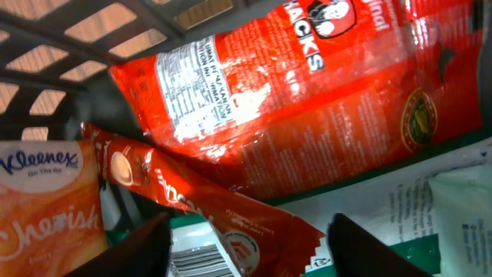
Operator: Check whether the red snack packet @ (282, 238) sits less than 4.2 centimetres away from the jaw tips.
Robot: yes
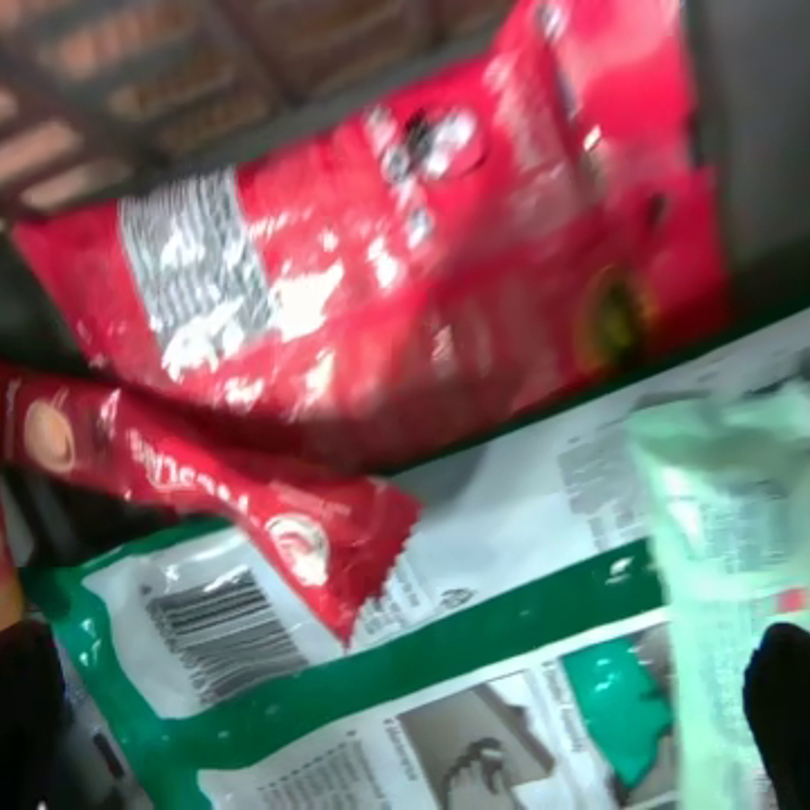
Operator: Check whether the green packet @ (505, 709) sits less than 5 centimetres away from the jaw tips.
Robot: no
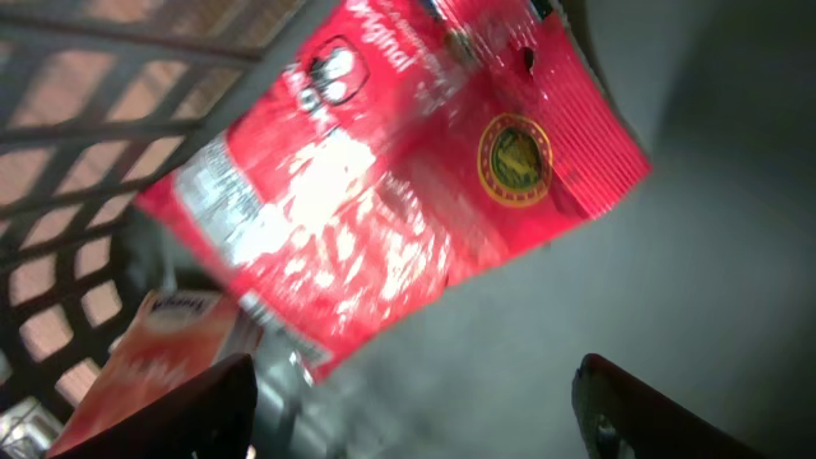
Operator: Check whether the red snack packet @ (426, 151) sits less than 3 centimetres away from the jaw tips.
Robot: no
